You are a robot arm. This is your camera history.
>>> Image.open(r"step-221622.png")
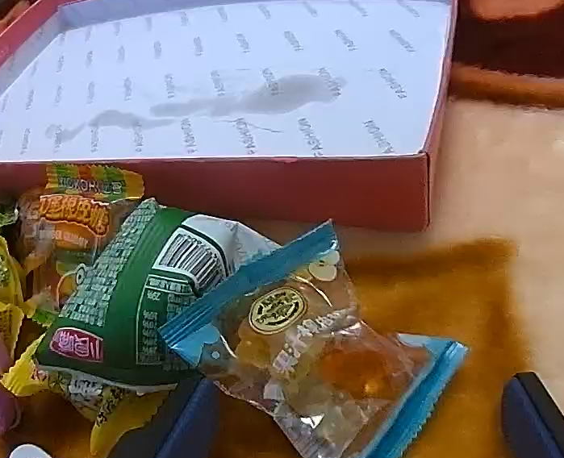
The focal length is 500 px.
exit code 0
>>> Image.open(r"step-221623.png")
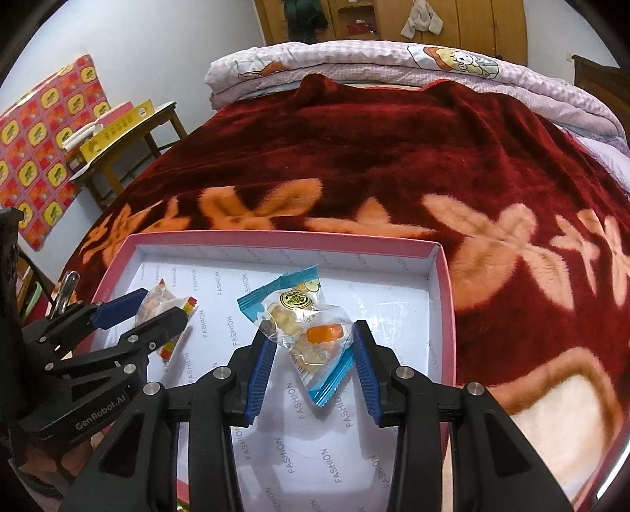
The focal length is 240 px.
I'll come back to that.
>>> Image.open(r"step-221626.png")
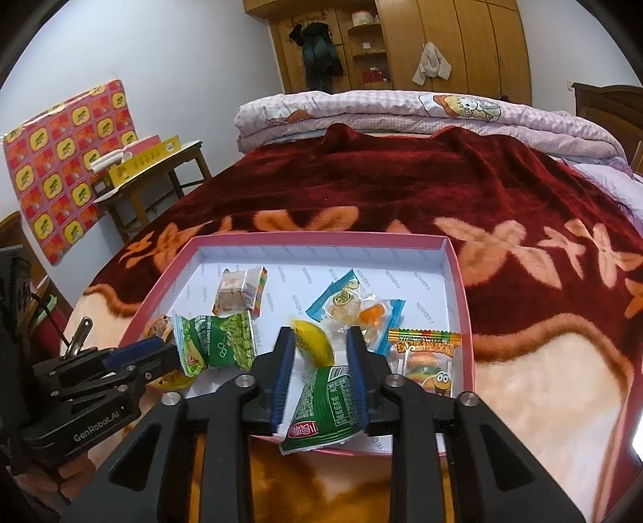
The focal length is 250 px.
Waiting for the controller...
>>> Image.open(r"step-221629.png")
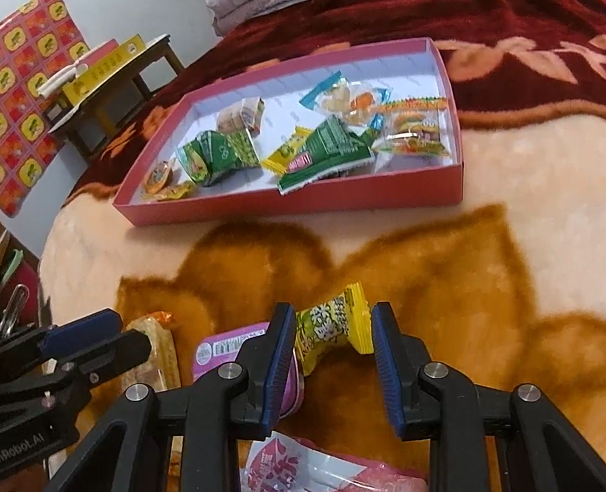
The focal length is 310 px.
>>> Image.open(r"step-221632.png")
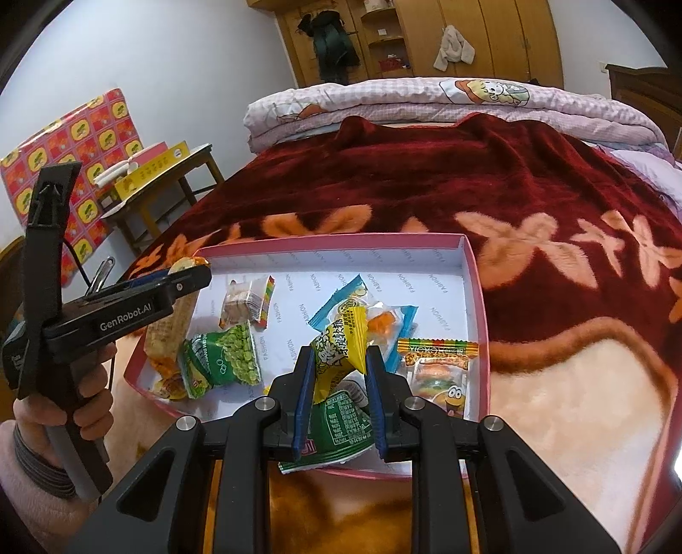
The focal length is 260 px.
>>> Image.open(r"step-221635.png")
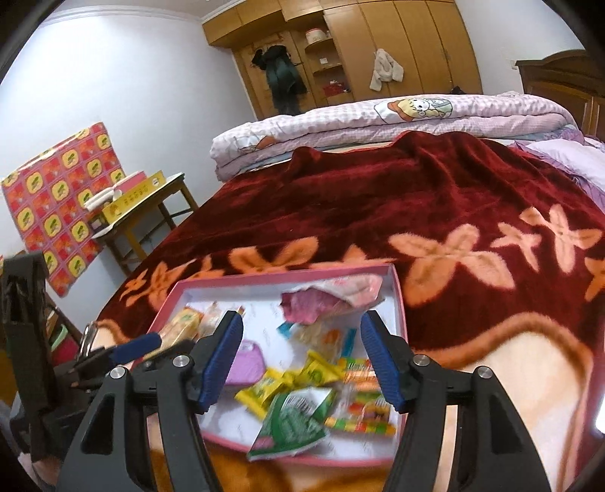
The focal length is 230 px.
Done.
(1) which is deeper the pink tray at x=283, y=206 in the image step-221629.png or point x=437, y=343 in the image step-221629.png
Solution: The pink tray at x=283, y=206 in the image step-221629.png is further.
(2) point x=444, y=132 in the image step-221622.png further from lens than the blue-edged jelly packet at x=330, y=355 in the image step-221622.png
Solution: yep
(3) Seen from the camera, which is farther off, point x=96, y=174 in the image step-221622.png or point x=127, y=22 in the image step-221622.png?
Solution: I think point x=127, y=22 in the image step-221622.png.
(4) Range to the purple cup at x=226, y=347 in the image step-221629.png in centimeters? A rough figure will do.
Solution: About 15cm from the camera.
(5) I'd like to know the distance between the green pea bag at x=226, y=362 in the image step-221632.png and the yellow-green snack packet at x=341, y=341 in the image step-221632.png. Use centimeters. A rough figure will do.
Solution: I'd say 10cm.
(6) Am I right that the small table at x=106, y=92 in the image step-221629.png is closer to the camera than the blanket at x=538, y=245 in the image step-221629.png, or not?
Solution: nope
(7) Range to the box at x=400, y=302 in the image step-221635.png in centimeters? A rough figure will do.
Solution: Its depth is about 18cm.
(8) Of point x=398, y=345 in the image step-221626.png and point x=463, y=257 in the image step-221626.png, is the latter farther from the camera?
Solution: yep
